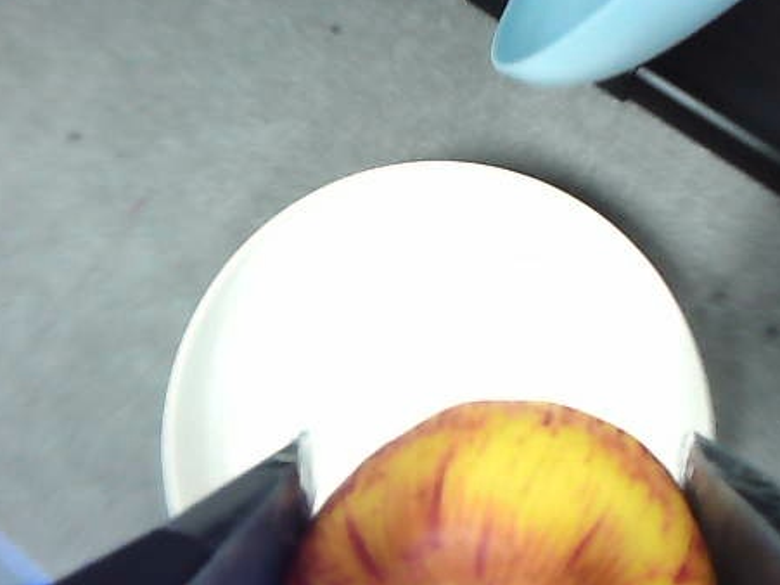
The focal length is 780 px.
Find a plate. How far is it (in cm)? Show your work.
Position in the image: (436, 312)
Edges: (179, 349), (681, 313)
Size in pixels = √((681 - 179)² + (349 - 313)²) = 503 px
Actual size ≈ 18.8 cm
Depth = focal length · actual size / size in pixels = 780 · 18.8 / 503 = 29.2 cm
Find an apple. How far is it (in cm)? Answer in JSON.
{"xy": [502, 559], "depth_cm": 9.3}
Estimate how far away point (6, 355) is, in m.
0.331
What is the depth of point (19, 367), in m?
0.330
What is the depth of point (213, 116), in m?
0.330
